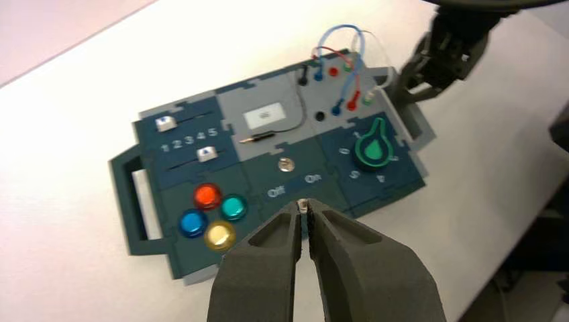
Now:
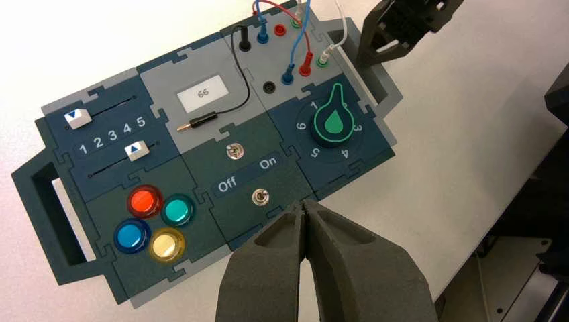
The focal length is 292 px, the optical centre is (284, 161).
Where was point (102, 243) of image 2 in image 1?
[168, 226]
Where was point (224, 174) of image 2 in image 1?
[275, 183]
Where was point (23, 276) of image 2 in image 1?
[92, 251]
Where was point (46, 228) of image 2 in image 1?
[128, 207]
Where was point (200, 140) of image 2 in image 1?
[258, 152]
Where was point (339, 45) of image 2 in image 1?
[382, 88]
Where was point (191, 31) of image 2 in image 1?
[256, 67]
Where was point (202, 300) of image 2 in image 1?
hidden
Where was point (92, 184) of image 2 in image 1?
[168, 176]
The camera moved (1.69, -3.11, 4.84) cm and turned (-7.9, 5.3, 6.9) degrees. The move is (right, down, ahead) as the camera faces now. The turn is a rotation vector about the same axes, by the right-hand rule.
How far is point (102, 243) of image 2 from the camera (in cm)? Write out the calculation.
Match in image 1: (168, 226)
Lens distortion: small
Corrected for the turn = (168, 226) rotated by (7.9, -5.3, -6.9) degrees = (145, 202)
Shift in x = 145 - 102 = 43 px
Pixels from centre = 145 - 284 = -139 px
Depth = (focal length * move right - pixels from centre * move ahead) / shift = (292 * 1.69 - (-139) * 4.84) / 43 = (493.48 - (-672.76)) / 43 = 1166.24 / 43 = 27.1 cm
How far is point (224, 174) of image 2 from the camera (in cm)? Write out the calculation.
Match in image 1: (275, 183)
Lens distortion: small
Corrected for the turn = (275, 183) rotated by (7.9, -5.3, -6.9) degrees = (248, 145)
Shift in y = 145 - 174 = -29 px
Pixels from centre = 145 - 161 = -16 px
Depth = (focal length * move down - pixels from centre * move ahead) / shift = (292 * (-3.11) - (-16) * 4.84) / (-29) = (-908.12 - (-77.44)) / (-29) = -830.68 / (-29) = 28.6 cm
